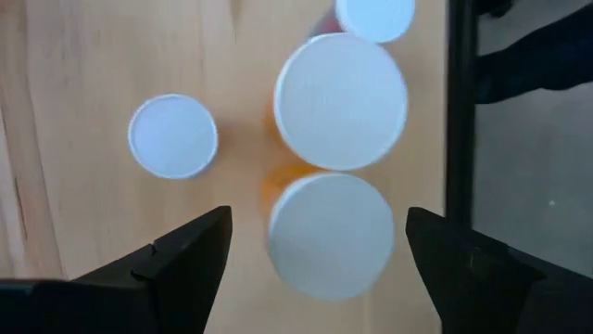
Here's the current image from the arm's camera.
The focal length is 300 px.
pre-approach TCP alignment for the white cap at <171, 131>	Left 4.6 centimeters and up 3.7 centimeters.
